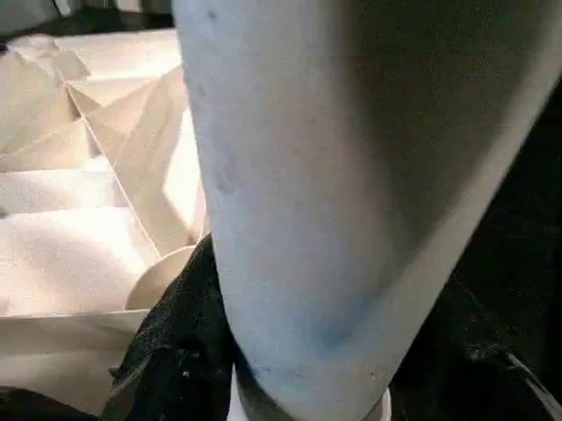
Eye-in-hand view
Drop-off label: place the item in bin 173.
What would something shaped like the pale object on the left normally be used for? Holding items in separate compartments
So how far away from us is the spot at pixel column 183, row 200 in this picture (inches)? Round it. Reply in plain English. Maybe 10 in.
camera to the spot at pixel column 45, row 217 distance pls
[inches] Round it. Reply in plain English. 10 in or so.
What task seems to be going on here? Possibly handling a pale cylindrical object
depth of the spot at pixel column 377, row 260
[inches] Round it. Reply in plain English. 2 in.
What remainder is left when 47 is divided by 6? The remainder is 5, because 6 times 7 is 42.
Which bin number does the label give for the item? The label says the item goes in bin 173.
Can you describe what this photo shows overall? A large, smooth, whitish tapered cylinder fills much of the view, with shiny black material around its lower end. To the left is a pale object with raised dividers that form compartments, and the right side is mostly dark.
